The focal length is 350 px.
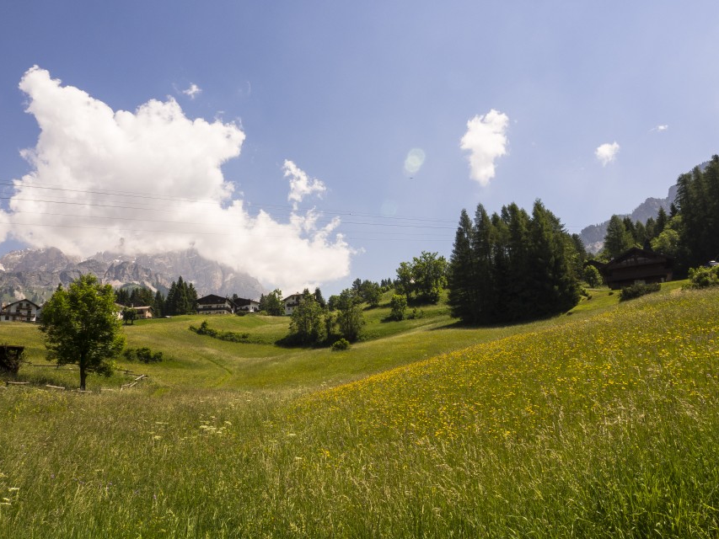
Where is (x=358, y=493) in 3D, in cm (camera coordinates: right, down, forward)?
(-2, 286, 448)

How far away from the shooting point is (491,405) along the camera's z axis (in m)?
9.40

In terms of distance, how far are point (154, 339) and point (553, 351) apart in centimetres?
7392

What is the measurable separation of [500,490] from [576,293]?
6928cm

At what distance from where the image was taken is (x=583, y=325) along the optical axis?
20.2m

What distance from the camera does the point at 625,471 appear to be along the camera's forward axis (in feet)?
10.5

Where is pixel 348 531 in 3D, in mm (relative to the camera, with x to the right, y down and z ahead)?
(-117, 2717, 3645)

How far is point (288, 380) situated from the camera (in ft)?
127

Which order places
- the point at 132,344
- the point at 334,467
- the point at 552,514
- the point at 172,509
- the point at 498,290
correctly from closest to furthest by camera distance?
the point at 552,514 → the point at 172,509 → the point at 334,467 → the point at 132,344 → the point at 498,290

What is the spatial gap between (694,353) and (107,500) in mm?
12766

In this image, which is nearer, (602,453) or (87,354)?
(602,453)

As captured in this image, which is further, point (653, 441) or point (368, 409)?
point (368, 409)

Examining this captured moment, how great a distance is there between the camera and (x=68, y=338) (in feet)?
93.9

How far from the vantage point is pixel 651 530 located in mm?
2527

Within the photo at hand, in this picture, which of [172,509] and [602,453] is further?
[172,509]

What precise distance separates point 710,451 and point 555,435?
111 inches

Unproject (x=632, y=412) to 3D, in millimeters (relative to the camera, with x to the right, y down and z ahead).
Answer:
(4050, 2130, 5285)

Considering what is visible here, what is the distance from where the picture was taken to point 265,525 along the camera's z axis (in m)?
3.96

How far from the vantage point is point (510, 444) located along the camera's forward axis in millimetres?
5710

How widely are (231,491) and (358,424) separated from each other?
5.42 meters

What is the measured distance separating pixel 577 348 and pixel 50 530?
1541cm

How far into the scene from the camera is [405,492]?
4.22m

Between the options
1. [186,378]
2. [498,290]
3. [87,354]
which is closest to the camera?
[87,354]
